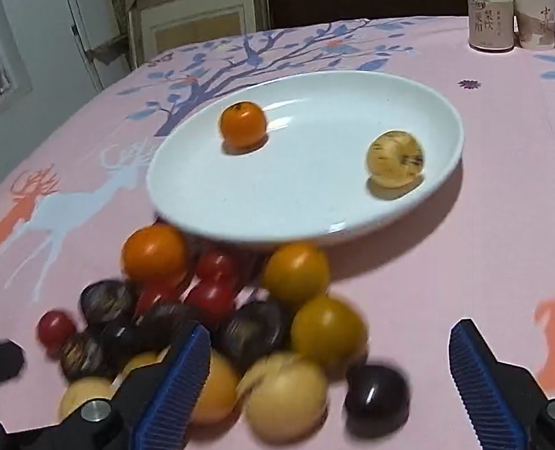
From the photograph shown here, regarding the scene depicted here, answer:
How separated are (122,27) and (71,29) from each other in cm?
26.7

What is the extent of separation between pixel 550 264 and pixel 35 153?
2.046ft

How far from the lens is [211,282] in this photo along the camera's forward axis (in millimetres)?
242

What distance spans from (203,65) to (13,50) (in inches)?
42.44

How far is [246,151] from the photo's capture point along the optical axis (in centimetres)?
38.4

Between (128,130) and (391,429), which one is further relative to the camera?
(128,130)

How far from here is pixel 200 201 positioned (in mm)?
337

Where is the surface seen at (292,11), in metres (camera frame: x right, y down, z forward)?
(0.037, -0.749, 1.350)

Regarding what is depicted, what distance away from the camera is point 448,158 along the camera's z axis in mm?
274

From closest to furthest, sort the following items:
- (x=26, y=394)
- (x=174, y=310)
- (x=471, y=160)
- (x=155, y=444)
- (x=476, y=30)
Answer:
1. (x=155, y=444)
2. (x=174, y=310)
3. (x=26, y=394)
4. (x=471, y=160)
5. (x=476, y=30)

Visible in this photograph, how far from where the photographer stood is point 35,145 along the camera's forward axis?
1.369m

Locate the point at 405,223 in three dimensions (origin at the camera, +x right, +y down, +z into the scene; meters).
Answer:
(0.087, -0.001, 0.277)

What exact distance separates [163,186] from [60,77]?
1.423 metres

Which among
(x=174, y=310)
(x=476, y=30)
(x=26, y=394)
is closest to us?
(x=174, y=310)

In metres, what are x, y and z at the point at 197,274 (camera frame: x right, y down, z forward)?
(-0.051, 0.031, 0.263)

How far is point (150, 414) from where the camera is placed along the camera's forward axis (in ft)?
0.264

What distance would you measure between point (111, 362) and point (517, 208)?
28.4 centimetres

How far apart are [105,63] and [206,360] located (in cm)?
179.3

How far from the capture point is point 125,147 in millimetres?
476

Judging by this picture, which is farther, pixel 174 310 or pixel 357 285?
pixel 357 285

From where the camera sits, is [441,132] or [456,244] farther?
[441,132]

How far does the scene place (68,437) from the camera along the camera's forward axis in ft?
0.224

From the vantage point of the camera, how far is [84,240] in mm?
350
